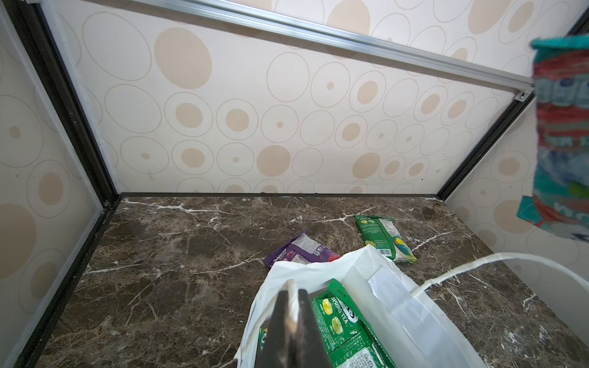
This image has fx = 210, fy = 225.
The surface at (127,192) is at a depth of 56.3 centimeters.
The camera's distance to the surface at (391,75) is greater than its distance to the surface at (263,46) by 10.4 centimeters.
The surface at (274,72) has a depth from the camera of 47.5 centimeters.
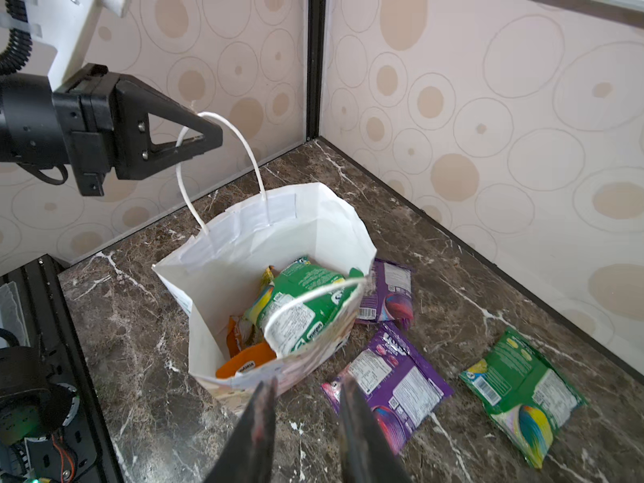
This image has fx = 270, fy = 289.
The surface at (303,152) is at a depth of 77.8 centimeters.
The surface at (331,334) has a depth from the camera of 27.5 centimeters.
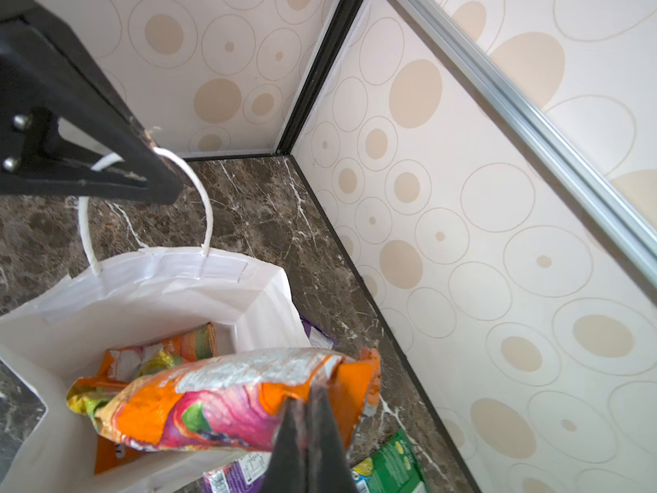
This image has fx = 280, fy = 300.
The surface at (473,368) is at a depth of 55.8 centimeters.
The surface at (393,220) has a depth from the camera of 61.3 centimeters.
